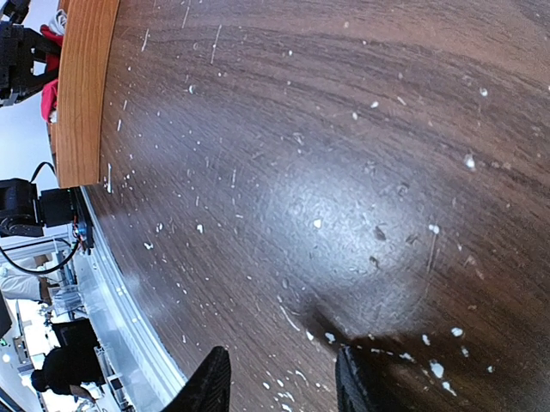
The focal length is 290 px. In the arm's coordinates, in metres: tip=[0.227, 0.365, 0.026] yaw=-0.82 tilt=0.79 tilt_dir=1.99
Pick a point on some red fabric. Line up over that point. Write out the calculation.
Red fabric: at (52, 60)
Where the gripper would land: (312, 341)
Offset right in the image ≈ -0.282 m
Offset up in the image ≈ 0.188 m
Image right, in the arm's axes = (cos(yaw), sin(yaw)) = (cos(-0.82), sin(-0.82)) = (0.682, -0.731)
Image up, in the arm's axes = (-sin(yaw), cos(yaw)) = (0.731, 0.682)
Move = offset right × image right + offset up × image up = -0.282 × (0.682, -0.731) + 0.188 × (0.731, 0.682) = (-0.055, 0.334) m
New position = tip + move = (0.227, 0.365) + (-0.055, 0.334) = (0.172, 0.699) m
Length of the move = √((-0.055)² + 0.334²) = 0.338 m
Already lined up (within 0.02 m)? 0.338 ≥ 0.02, so no
